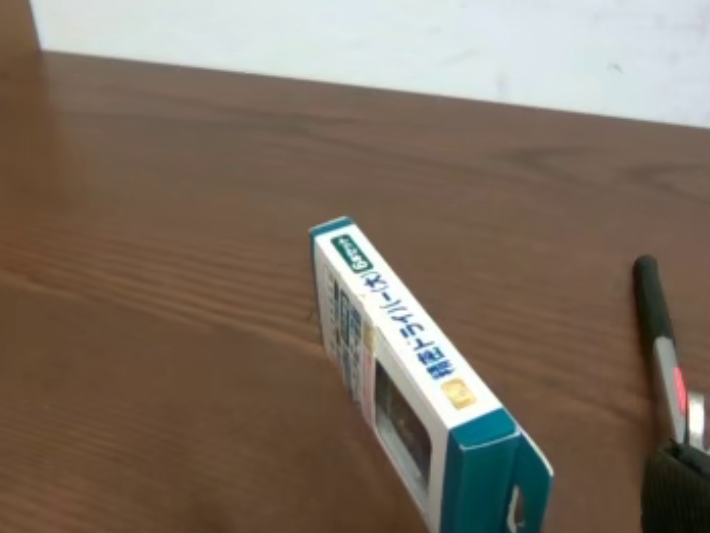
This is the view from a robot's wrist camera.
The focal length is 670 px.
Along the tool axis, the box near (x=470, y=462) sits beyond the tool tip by 8.6 cm.
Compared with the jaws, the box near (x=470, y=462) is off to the right.
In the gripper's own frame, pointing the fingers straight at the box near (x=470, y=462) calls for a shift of 5.0 cm right and 8.0 cm down.
